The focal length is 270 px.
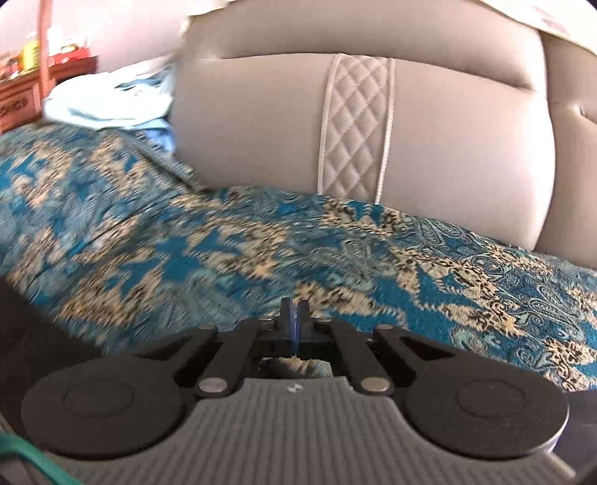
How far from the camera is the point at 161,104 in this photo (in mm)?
439

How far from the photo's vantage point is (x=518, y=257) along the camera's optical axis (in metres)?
0.281

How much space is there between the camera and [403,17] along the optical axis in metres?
0.297

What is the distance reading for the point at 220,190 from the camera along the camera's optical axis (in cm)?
44.1

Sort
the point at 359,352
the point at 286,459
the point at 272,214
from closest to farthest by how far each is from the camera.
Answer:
the point at 286,459
the point at 359,352
the point at 272,214

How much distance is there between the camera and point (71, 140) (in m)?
0.321

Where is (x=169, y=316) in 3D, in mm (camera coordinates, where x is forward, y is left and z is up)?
(199, 100, -64)

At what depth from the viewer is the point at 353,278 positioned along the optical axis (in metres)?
0.240

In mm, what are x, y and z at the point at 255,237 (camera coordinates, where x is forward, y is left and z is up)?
(306, 44, -1)

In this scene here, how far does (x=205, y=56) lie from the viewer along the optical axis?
0.424 m

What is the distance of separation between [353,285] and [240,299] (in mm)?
96

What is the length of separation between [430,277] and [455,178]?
0.169 m

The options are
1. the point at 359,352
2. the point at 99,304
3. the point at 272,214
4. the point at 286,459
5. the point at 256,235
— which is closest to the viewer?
the point at 286,459

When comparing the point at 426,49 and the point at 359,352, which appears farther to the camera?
the point at 426,49

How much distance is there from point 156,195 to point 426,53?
476mm

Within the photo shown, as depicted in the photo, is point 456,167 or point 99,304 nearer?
point 99,304

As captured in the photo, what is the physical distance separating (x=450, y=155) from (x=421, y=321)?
0.239 metres

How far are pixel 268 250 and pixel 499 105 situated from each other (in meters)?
0.378

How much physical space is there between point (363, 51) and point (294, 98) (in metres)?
0.135

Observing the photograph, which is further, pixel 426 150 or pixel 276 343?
pixel 426 150

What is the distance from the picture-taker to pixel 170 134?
0.445m

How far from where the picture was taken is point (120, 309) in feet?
0.664

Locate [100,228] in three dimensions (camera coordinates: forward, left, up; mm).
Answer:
(315, 267, 11)
